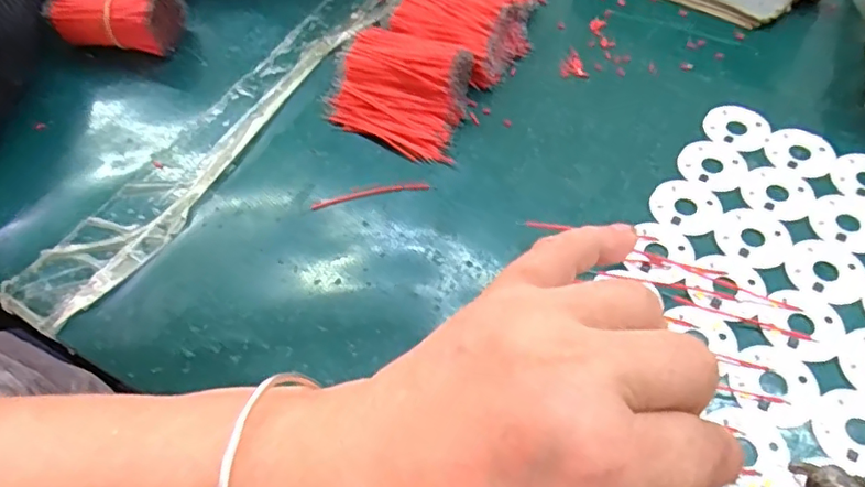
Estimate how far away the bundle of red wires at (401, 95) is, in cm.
32.4
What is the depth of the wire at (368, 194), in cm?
29.9
